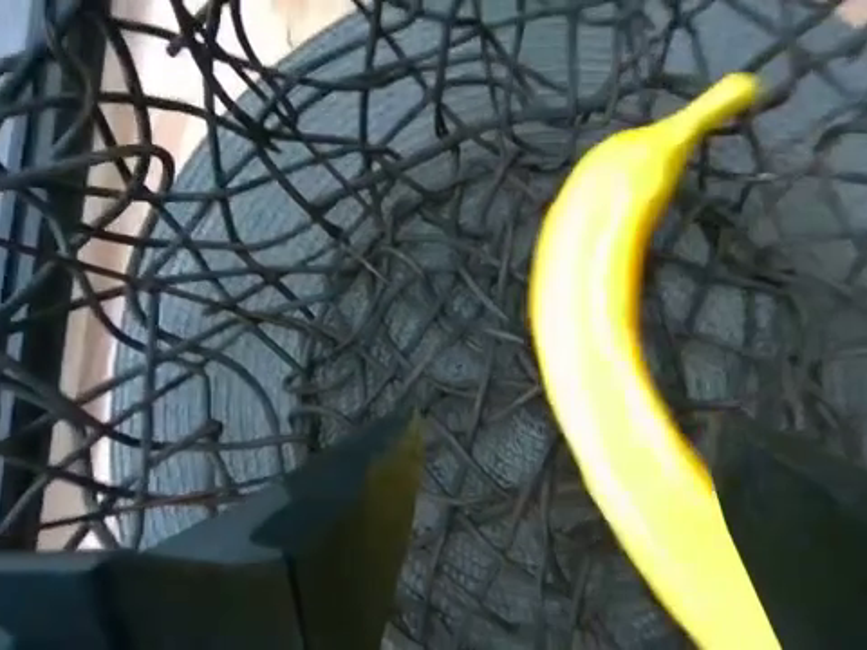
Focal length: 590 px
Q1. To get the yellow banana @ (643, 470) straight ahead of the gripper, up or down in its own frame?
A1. Go down.

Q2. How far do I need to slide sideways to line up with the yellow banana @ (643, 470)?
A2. 1.0in right, more or less.

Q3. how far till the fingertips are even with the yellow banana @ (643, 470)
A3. Estimated 1.8in.

